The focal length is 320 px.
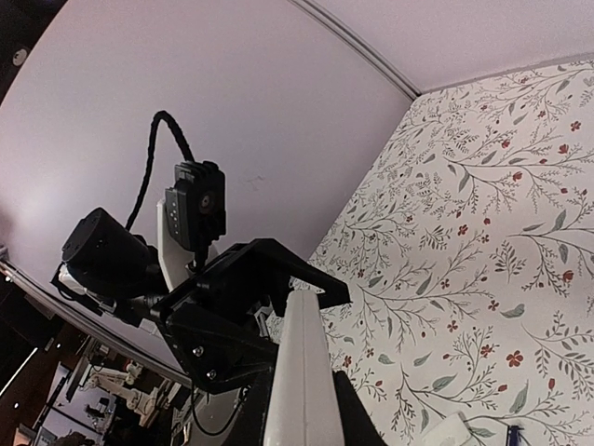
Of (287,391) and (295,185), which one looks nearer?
(287,391)

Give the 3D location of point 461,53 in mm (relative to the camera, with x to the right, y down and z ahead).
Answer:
(342, -353, 537)

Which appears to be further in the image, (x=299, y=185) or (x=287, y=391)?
(x=299, y=185)

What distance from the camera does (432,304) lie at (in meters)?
0.37

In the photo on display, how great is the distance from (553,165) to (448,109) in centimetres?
33.2

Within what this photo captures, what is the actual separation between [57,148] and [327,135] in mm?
692

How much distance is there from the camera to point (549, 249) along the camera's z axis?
255 mm

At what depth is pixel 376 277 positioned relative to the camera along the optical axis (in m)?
0.50

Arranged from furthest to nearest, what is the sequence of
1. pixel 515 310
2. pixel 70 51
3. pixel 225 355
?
pixel 70 51 → pixel 515 310 → pixel 225 355

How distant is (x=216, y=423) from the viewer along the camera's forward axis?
0.65m

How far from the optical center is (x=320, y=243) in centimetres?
76.3

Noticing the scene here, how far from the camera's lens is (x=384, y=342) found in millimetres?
399

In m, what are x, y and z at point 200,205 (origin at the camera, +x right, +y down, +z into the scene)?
(-0.060, -0.011, 0.193)

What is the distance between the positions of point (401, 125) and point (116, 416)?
4006 millimetres

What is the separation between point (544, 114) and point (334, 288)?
1.307 ft

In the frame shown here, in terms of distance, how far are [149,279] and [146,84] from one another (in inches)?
23.76

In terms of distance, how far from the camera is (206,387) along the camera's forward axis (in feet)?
0.61

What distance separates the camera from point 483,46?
0.47 m

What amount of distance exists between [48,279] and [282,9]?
94.3 centimetres

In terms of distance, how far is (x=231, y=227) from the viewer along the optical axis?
0.76 metres

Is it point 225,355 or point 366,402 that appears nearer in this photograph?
point 225,355

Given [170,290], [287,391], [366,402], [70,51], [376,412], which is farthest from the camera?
[70,51]

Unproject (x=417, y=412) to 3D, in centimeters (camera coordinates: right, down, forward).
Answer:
(13.0, 20.4, 28.5)
